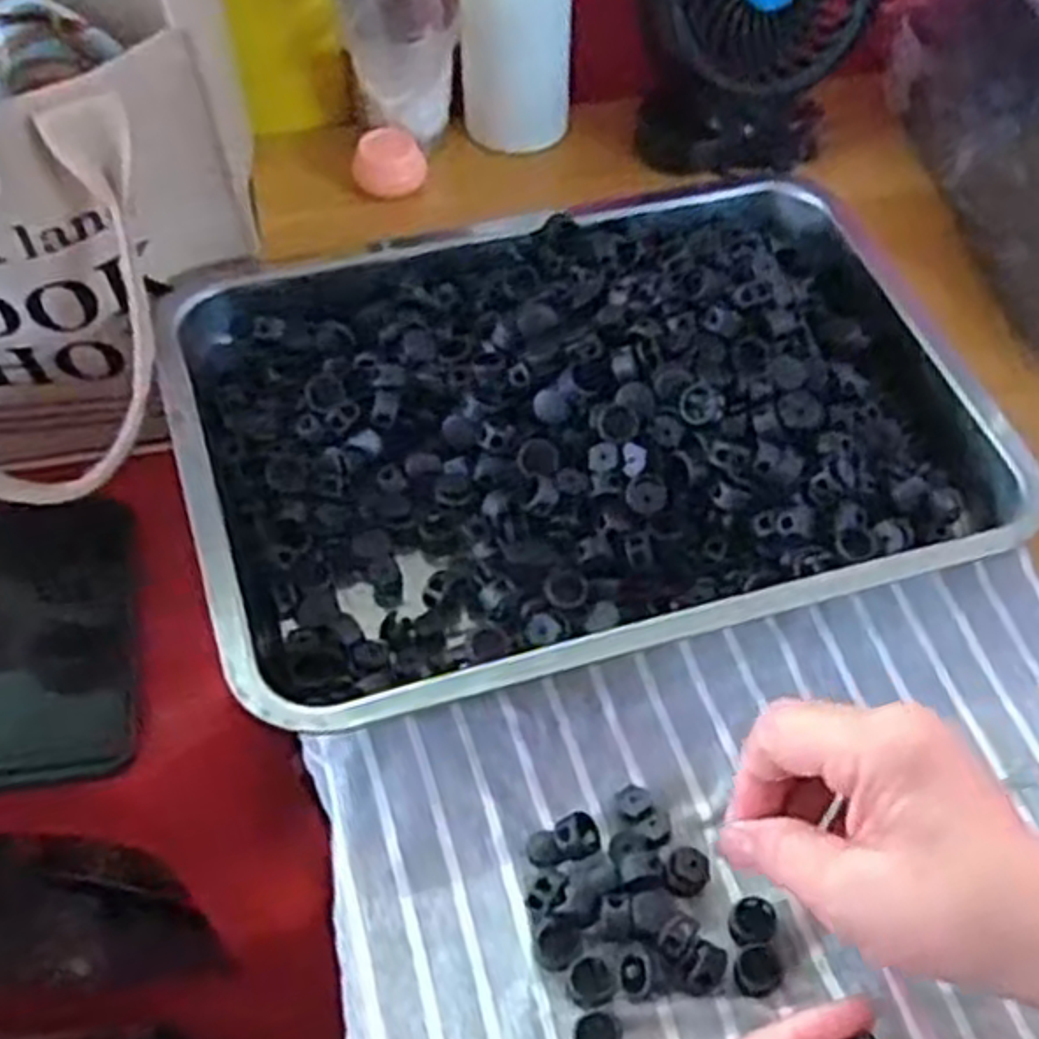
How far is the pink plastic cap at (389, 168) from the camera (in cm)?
61.6
